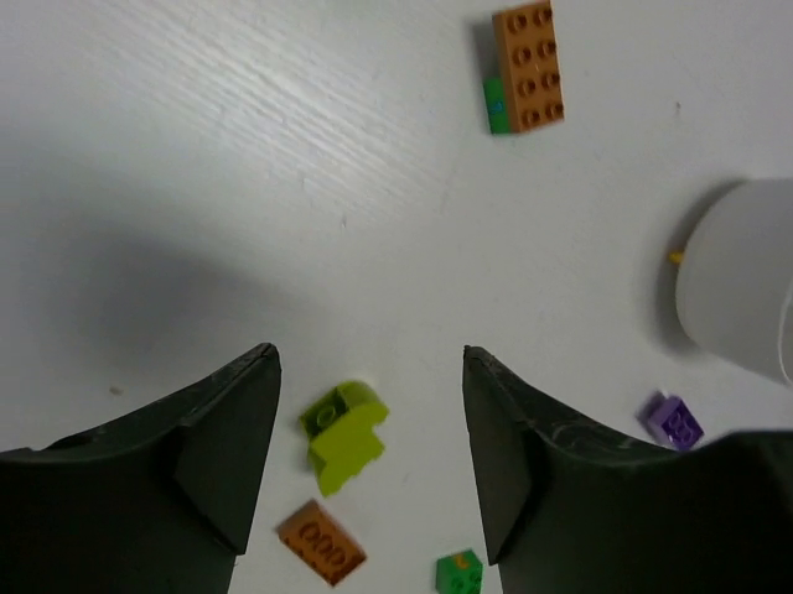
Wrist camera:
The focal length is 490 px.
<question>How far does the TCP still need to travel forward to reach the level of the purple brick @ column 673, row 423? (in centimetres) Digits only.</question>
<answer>10.5</answer>
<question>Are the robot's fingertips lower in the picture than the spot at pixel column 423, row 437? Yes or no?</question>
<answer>no</answer>
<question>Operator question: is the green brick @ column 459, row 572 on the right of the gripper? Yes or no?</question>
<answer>yes</answer>
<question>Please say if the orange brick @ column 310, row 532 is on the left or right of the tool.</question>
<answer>left</answer>
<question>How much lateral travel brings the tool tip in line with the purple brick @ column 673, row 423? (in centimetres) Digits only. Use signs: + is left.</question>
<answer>-25.5</answer>
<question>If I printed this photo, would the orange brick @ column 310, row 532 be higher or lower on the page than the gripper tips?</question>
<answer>lower</answer>
